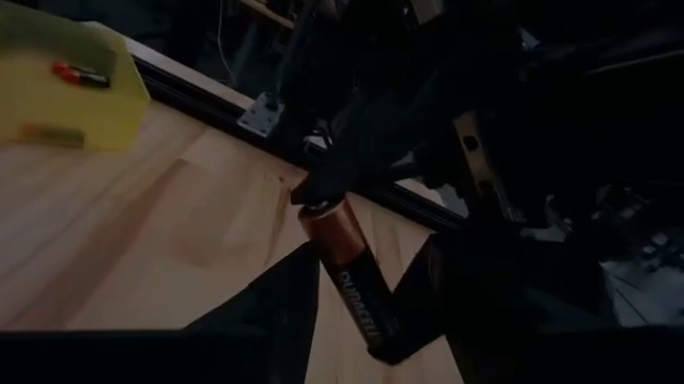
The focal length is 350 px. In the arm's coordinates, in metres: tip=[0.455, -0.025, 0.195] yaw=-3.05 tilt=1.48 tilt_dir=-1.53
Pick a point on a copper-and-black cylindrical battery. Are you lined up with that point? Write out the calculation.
Copper-and-black cylindrical battery: pixel (347, 271)
Spot straight below the gripper: below the image
Offset right in the image ≈ -0.010 m
Offset up in the image ≈ -0.015 m (as if seen from straight overhead; perspective puts the point's pixel above the landing spot)
Image right, in the arm's axes = (cos(yaw), sin(yaw)) = (cos(-3.05), sin(-3.05)) = (-0.996, -0.091)
Image up, in the arm's axes = (-sin(yaw), cos(yaw)) = (0.091, -0.996)
Move = offset right · image right + offset up · image up = -0.010 · (-0.996, -0.091) + (-0.015) · (0.091, -0.996) = (0.009, 0.016) m
New position = tip + move = (0.455, -0.025) + (0.009, 0.016) = (0.464, -0.009) m
Length of the move = √(0.009² + 0.016²) = 0.018 m
Lined up (within 0.02 m)? 0.018 < 0.02, so yes
